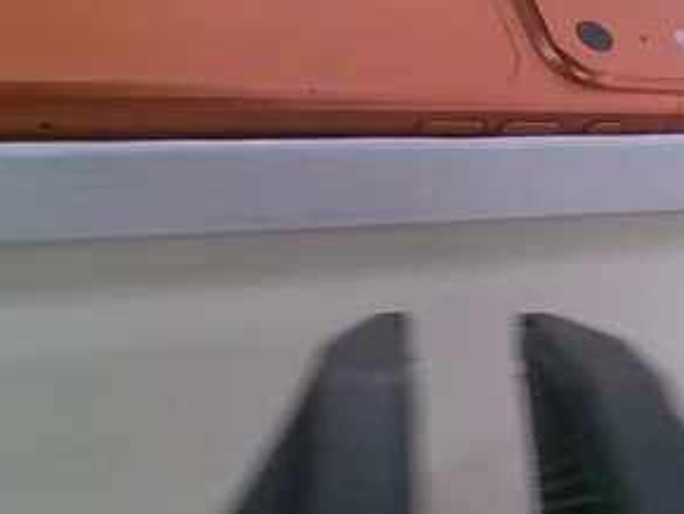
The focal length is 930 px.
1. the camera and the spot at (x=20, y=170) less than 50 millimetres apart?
no
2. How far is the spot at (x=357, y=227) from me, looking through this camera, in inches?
5.8 inches
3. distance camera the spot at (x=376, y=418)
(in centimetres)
7.4 centimetres
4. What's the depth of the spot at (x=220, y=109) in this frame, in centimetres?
12.6 centimetres
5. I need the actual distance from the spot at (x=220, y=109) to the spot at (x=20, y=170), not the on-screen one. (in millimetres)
27 millimetres
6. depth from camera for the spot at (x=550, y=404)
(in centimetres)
8.3 centimetres
